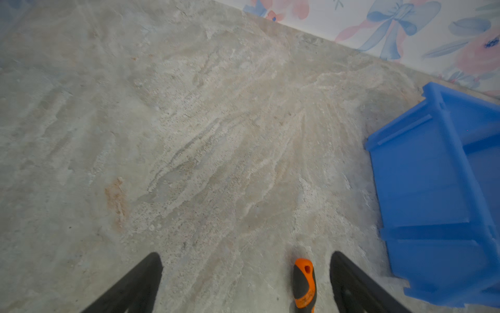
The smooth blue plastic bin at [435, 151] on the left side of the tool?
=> Nope
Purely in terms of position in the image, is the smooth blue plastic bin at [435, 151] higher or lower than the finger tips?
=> Higher
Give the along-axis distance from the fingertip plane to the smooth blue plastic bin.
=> 125 millimetres
